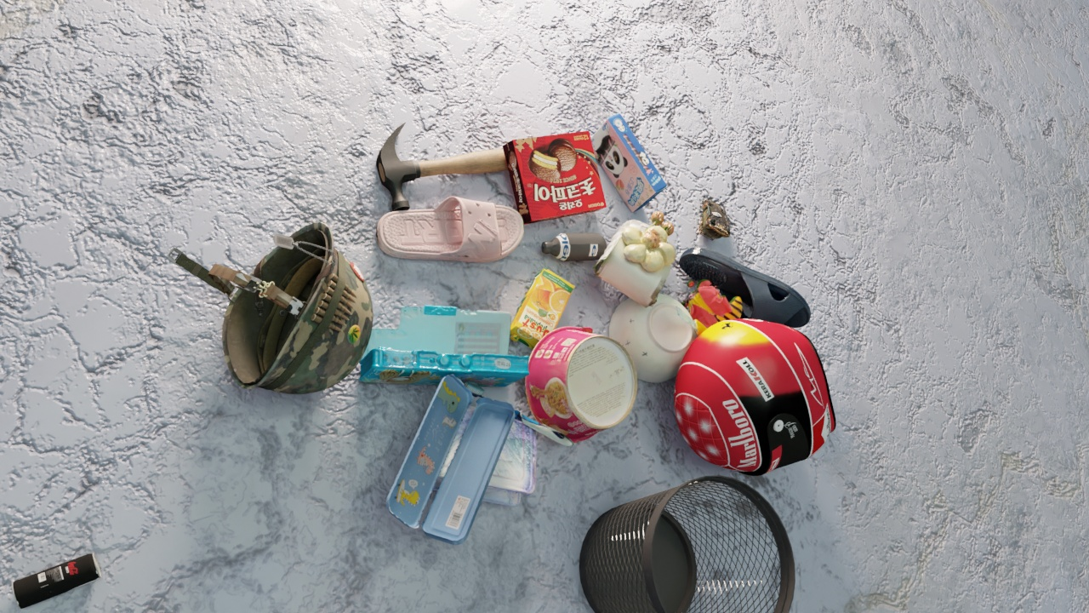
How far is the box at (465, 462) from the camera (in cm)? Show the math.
Endpoints: (489, 398), (427, 535)
Physical size ≈ 19.6 cm
Size in the image = √((489 - 427)² + (535 - 398)²) = 150 px
Focal length ≈ 780 px
Depth = focal length · physical size / size in the image = 780 · 19.6 / 150 = 101.9 cm
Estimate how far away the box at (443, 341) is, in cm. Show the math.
Endpoints: (363, 355), (527, 359)
Physical size ≈ 23.6 cm
Size in the image = √((527 - 363)² + (359 - 355)²) = 164 px
Depth = focal length · physical size / size in the image = 780 · 23.6 / 164 = 112.2 cm
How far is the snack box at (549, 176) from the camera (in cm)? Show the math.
Endpoints: (511, 183), (598, 167)
Physical size ≈ 14.7 cm
Size in the image = √((598 - 511)² + (183 - 167)²) = 88 px
Depth = focal length · physical size / size in the image = 780 · 14.7 / 88 = 130.3 cm
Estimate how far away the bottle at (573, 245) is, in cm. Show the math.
Endpoints: (541, 246), (606, 246)
Physical size ≈ 10.8 cm
Size in the image = 606 - 541 = 65 px
Depth = focal length · physical size / size in the image = 780 · 10.8 / 65 = 129.6 cm
